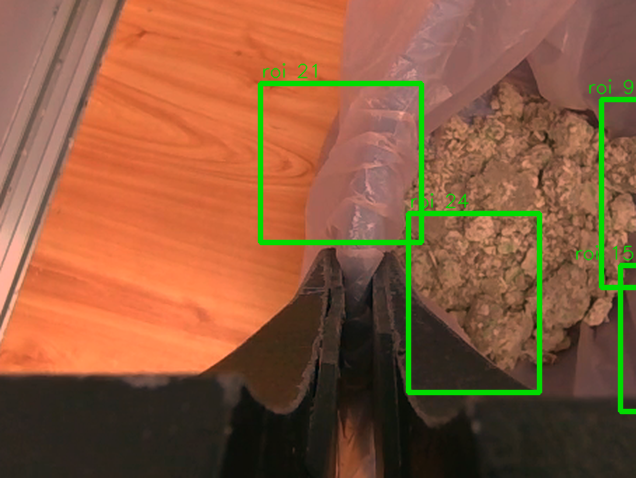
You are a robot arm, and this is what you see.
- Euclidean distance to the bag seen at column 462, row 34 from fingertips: 6.0 centimetres
